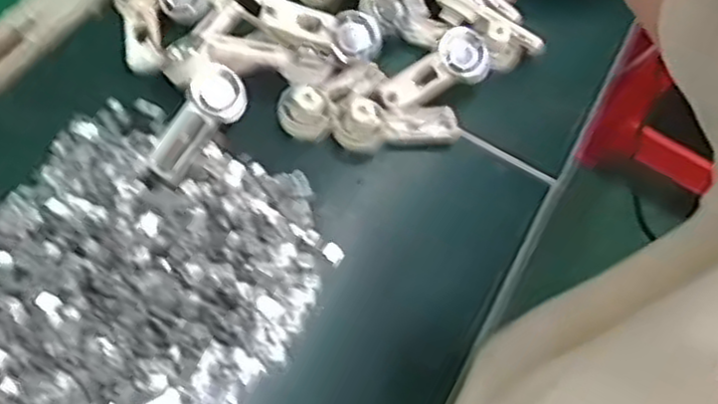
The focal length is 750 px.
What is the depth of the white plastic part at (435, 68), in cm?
60.4
